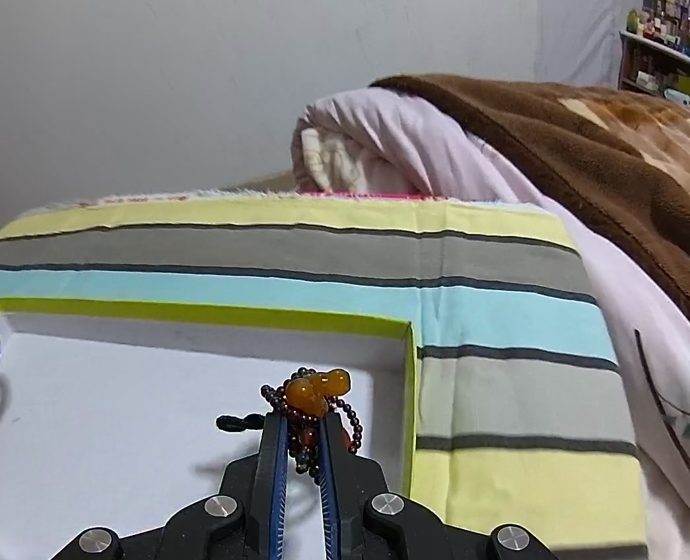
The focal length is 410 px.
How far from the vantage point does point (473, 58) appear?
1.305 m

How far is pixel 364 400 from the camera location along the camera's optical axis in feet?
0.600

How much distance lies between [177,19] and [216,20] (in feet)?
0.364

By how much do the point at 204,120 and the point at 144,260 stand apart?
1004 millimetres

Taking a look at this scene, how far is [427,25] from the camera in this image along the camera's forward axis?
1172mm

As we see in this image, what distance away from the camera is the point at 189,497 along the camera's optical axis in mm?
146

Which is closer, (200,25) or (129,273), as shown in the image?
(129,273)

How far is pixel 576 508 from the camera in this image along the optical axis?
13.2 centimetres

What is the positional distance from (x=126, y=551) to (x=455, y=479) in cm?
13.3

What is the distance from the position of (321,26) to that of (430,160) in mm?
912

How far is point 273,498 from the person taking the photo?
0.072 metres

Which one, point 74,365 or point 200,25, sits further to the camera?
point 200,25

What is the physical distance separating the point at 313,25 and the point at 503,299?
3.797ft

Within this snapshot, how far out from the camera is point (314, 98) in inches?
47.67

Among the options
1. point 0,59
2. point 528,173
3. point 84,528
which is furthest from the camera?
point 0,59

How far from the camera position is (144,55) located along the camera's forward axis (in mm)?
924

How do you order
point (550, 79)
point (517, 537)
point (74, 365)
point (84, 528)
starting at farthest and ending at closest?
point (550, 79) → point (74, 365) → point (84, 528) → point (517, 537)

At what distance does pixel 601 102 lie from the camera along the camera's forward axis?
2.016ft

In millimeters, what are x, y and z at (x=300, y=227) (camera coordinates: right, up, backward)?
(-32, 39, -295)

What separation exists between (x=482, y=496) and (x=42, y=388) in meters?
0.244

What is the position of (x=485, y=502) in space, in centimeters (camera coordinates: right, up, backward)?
(6.0, -8.8, -14.0)

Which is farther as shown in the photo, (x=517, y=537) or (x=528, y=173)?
(x=528, y=173)

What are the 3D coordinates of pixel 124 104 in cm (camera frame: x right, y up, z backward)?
(-62.3, 53.7, -98.5)
